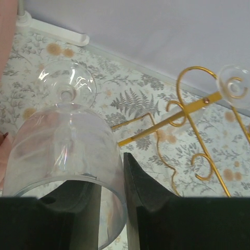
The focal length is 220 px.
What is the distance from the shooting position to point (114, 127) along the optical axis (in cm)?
61.5

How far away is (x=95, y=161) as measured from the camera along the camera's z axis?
4.33 inches

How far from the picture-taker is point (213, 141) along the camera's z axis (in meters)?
0.731

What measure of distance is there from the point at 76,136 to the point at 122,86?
0.555 m

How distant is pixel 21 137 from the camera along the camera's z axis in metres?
0.130

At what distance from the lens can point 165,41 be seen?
1.986 feet

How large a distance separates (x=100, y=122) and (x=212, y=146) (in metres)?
0.658

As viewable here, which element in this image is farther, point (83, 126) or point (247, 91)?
point (247, 91)

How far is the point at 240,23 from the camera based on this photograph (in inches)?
20.05

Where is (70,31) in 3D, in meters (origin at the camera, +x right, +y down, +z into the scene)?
(-0.156, -0.265, 0.627)

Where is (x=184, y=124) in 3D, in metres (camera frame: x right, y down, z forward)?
(0.185, -0.001, 0.705)

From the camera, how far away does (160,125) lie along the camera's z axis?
437 millimetres

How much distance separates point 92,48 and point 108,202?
60.4 centimetres

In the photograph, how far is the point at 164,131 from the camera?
67.2 centimetres

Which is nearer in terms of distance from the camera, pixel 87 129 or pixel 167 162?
pixel 87 129

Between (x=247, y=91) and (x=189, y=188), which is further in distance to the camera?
(x=189, y=188)

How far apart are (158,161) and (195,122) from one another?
0.193 metres
